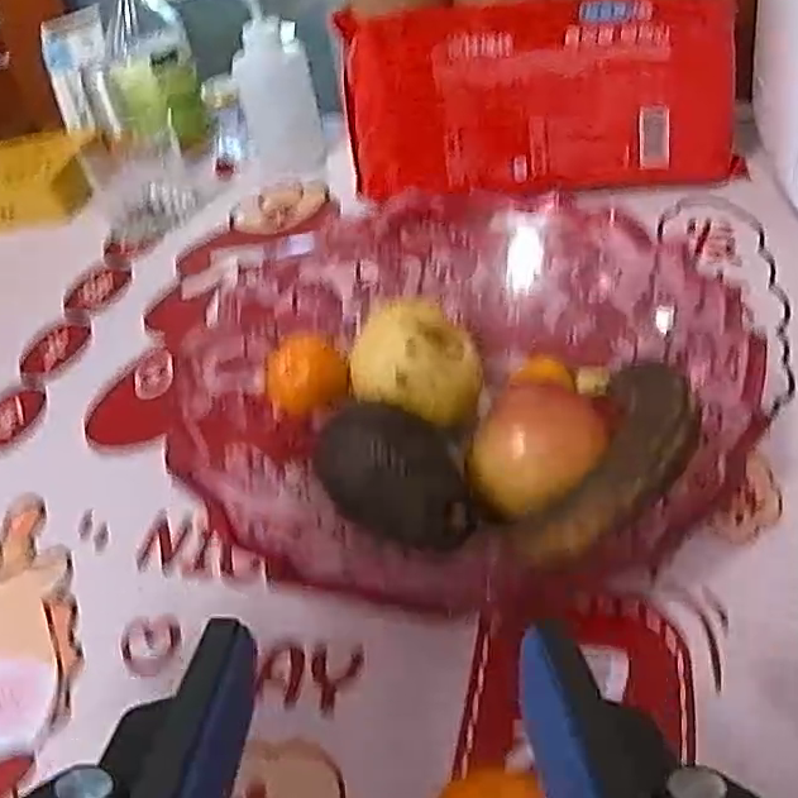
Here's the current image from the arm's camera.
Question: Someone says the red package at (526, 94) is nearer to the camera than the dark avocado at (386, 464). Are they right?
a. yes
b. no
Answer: b.

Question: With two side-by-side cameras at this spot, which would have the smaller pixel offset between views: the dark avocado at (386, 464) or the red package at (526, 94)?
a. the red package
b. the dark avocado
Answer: a.

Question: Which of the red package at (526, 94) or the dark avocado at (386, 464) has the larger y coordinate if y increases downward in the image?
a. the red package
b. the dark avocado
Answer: b.

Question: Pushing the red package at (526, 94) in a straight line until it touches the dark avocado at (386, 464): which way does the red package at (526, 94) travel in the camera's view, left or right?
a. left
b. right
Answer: a.

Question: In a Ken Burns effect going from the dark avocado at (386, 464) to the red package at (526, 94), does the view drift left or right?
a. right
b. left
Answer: a.

